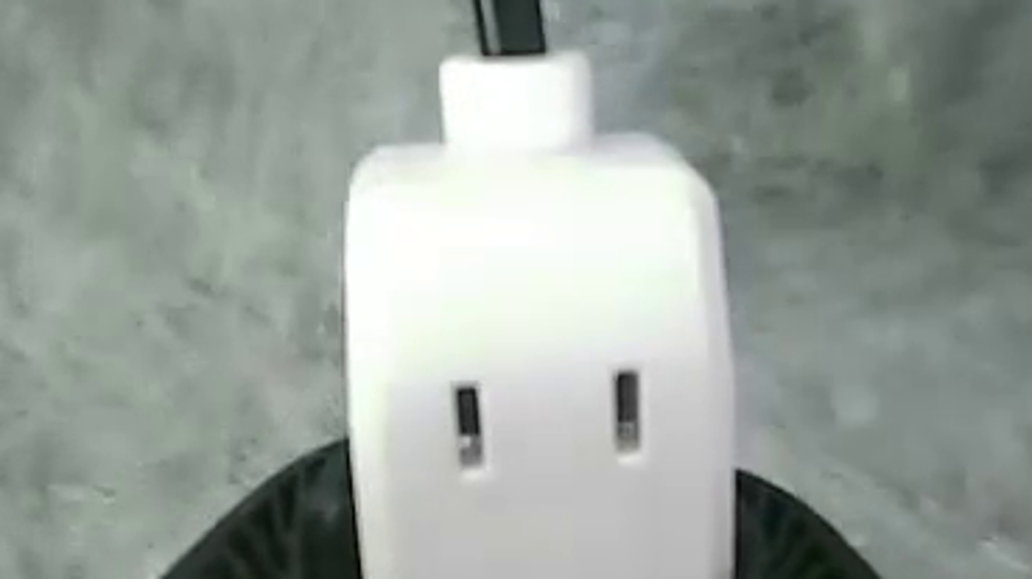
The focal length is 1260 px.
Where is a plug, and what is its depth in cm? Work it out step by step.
Pixel: (538, 362)
Edge pixels: (351, 417), (731, 400)
Size in the image = √((731 - 351)² + (417 - 400)²) = 380 px
Physical size ≈ 3.3 cm
Distance from the camera = focal length × physical size / size in the image = 1260 × 3.3 / 380 = 10.9 cm
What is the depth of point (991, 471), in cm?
17.7
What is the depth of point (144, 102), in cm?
17.0
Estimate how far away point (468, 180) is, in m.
0.11
